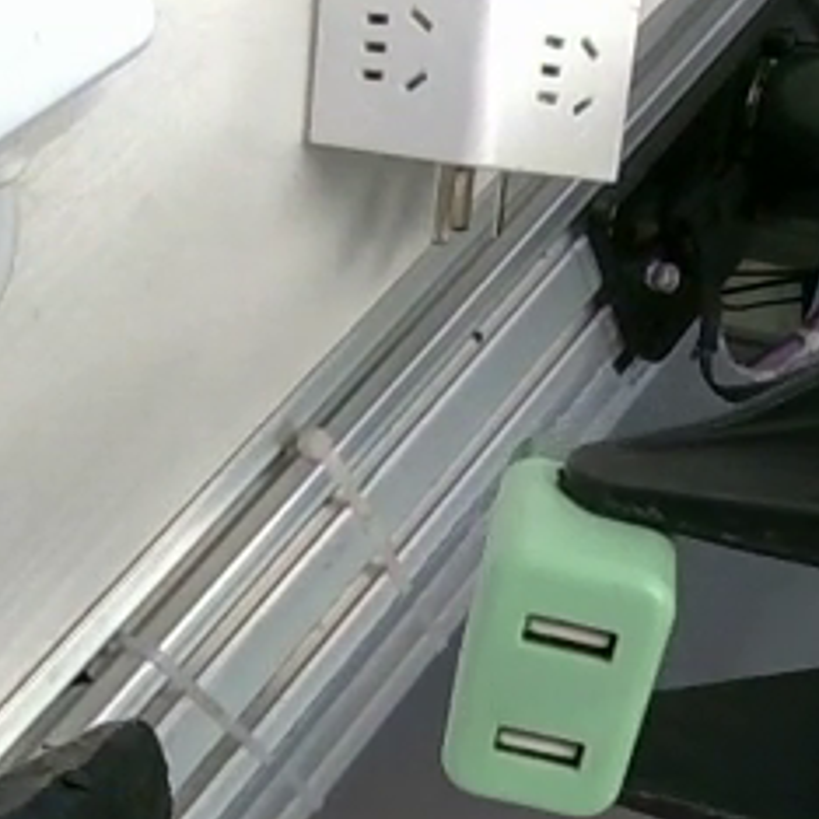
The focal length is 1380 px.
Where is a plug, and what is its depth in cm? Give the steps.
Pixel: (568, 635)
Endpoints: (528, 808), (594, 518)
Apparent size = sqrt((594 - 528)^2 + (808 - 518)^2) = 297 px
Physical size: about 4.2 cm
Distance from the camera = focal length * physical size / apparent size = 1380 * 4.2 / 297 = 19.5 cm
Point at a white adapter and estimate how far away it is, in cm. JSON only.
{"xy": [474, 15], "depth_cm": 30.9}
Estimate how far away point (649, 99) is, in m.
0.45
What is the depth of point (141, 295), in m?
0.32
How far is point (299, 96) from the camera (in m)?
0.34
